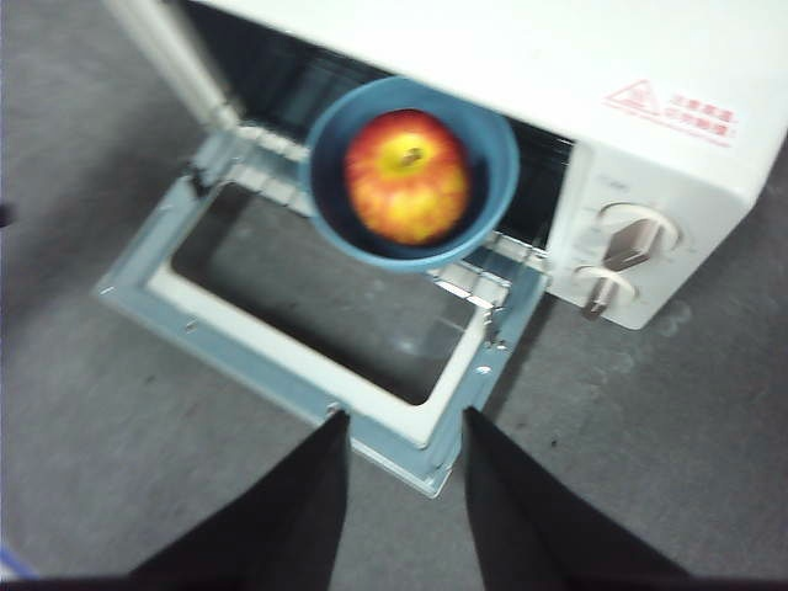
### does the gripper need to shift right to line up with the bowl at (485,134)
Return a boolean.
true

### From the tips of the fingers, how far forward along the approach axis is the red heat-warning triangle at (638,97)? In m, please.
Still 0.129 metres.

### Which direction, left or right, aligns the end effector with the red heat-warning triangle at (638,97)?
Confirmed: right.

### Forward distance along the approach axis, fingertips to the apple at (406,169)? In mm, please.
Still 202 millimetres.

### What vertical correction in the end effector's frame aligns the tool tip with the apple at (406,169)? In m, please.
It's 0.026 metres up.

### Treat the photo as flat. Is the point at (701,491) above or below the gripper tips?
The point at (701,491) appears below the gripper tips in the photo.

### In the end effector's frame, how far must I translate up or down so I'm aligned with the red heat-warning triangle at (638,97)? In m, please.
It's 0.065 metres up.

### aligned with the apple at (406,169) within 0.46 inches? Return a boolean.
false

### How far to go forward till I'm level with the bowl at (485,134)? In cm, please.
21.8 centimetres.

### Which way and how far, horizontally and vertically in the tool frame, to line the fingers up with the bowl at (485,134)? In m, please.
You'd move 0.045 metres right and 0.043 metres up.

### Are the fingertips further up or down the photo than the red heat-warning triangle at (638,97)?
The fingertips are further down in the photo.

